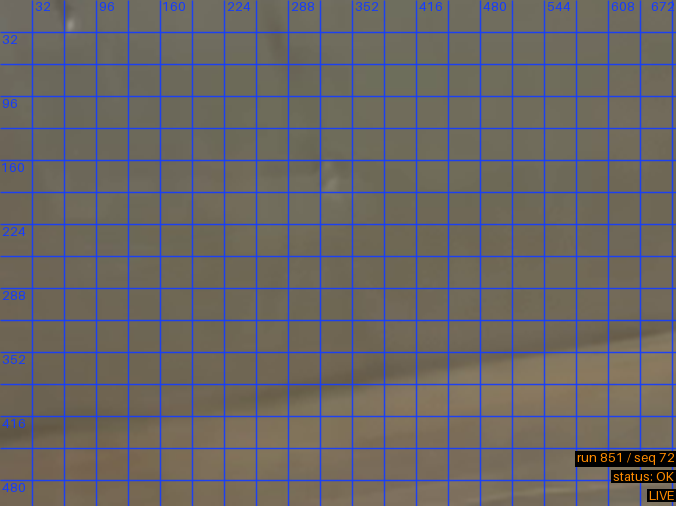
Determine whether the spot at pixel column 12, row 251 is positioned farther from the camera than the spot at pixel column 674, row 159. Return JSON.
{"result": true}
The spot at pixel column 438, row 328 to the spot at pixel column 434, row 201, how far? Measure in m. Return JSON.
{"result_m": 0.075}
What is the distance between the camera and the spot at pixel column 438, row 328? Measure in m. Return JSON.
{"result_m": 0.645}
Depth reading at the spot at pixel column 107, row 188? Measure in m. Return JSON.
{"result_m": 0.658}
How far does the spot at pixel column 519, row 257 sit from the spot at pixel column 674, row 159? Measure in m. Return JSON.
{"result_m": 0.099}
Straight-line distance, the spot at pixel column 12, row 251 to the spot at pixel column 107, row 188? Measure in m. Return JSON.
{"result_m": 0.071}
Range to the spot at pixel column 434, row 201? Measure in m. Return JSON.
{"result_m": 0.618}
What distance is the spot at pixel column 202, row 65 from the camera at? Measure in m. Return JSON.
{"result_m": 0.619}
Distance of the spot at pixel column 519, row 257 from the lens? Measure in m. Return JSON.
{"result_m": 0.617}
